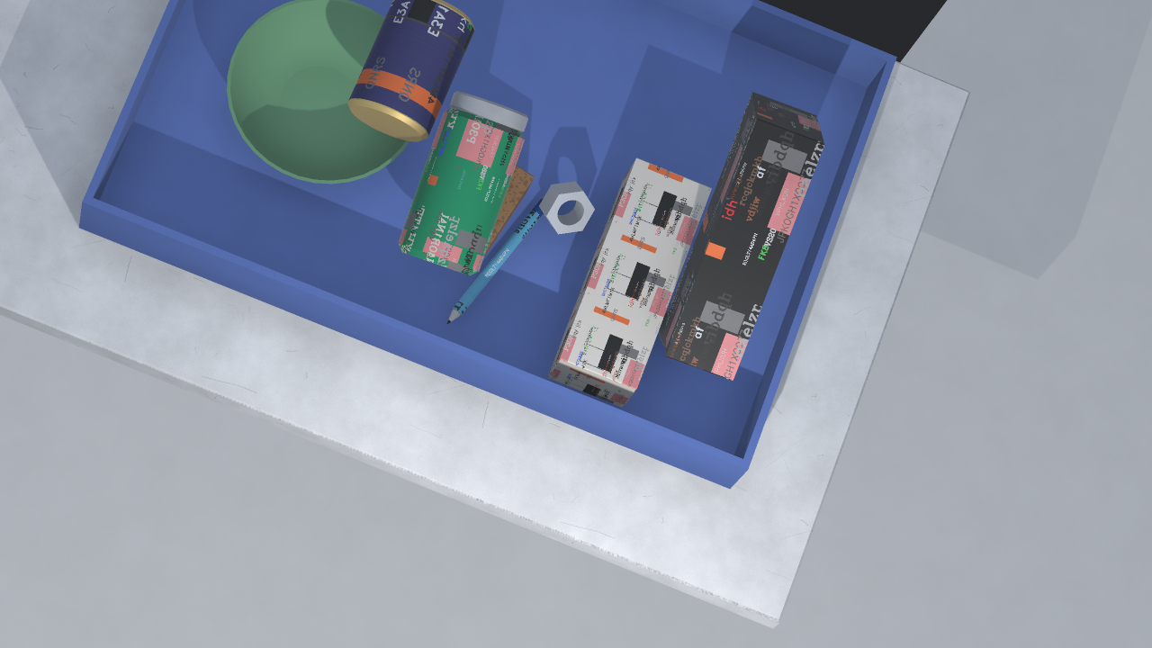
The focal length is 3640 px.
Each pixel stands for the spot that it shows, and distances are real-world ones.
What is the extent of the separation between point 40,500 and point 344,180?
98.3cm

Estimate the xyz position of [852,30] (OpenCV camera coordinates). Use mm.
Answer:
(300, -318, 3949)

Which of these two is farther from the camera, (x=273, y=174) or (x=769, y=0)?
(x=769, y=0)

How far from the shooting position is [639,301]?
309.5 cm

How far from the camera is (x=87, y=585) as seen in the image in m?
3.93

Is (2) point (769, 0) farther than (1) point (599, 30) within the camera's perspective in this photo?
Yes

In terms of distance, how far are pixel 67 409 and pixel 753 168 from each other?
127.2 centimetres

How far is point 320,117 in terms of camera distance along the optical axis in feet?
10.35

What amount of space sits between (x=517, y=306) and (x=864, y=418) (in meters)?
1.06

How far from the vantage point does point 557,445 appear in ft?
10.24

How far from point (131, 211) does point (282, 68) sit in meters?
0.18

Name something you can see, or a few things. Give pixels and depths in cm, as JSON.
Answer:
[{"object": "pen", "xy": [496, 262], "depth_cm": 314.2}, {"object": "can", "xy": [411, 67], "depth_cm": 306.0}]

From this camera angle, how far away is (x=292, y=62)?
316.4 cm

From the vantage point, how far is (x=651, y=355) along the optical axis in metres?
3.15

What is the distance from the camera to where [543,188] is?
317.7cm

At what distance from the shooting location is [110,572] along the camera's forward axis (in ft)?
12.93

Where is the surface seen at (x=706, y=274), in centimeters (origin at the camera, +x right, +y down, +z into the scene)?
(10.6, -4.0, 295.7)
